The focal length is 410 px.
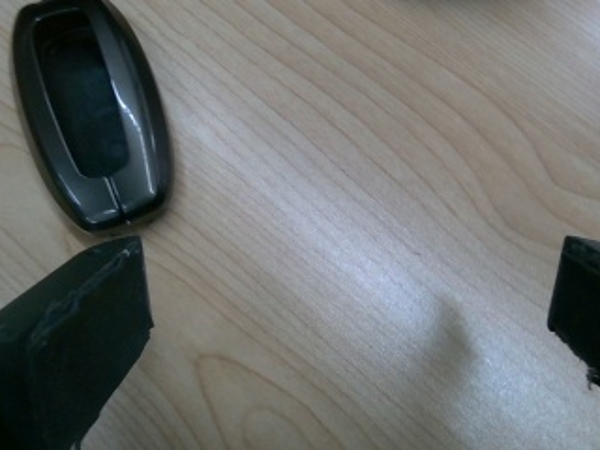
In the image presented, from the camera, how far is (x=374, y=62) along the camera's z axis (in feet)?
0.498

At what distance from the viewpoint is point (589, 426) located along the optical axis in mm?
111

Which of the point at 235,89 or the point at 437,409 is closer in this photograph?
the point at 437,409

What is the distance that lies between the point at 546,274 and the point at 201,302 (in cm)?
10.7

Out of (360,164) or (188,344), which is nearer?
(188,344)

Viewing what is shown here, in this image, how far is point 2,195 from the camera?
13.0cm

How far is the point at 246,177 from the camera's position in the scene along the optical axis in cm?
13.4

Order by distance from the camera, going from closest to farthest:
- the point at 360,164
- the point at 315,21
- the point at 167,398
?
the point at 167,398
the point at 360,164
the point at 315,21

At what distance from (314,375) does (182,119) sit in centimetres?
9.4

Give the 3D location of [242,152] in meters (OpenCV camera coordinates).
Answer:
(-0.019, -0.024, 0.137)

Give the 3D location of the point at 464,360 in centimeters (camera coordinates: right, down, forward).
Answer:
(4.7, 3.9, 11.6)

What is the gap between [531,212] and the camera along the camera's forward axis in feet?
0.435

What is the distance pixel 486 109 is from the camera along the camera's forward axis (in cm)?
14.6

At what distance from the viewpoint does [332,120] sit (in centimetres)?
14.3

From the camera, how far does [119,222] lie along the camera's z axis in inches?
4.61

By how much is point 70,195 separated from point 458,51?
14.4cm

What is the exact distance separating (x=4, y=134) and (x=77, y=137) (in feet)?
0.126

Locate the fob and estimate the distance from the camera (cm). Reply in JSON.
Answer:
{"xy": [92, 113], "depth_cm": 12.3}
